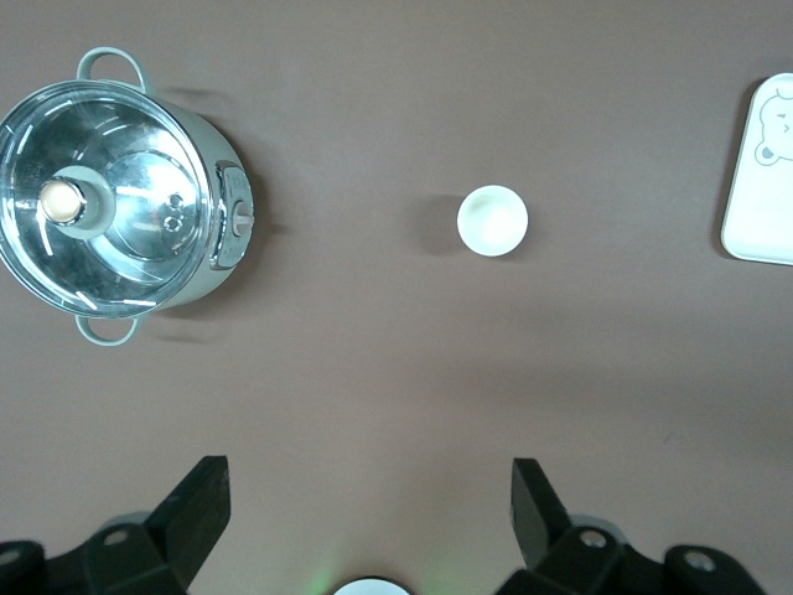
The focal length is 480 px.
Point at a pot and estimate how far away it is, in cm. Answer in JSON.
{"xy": [128, 198], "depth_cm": 56.8}
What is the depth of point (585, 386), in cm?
64.3
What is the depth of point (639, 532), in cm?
67.5
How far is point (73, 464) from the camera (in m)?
0.684
